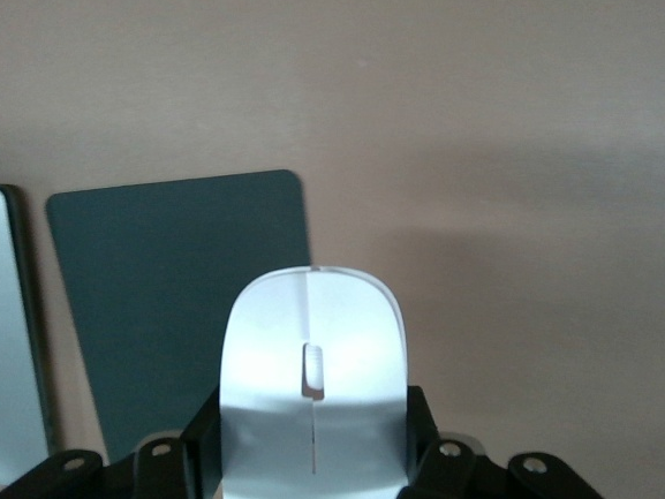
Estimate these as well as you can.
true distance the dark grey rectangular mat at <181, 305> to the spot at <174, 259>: 0.03 meters.
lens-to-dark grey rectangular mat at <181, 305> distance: 0.28 meters.
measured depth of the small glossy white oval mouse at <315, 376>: 0.14 meters.
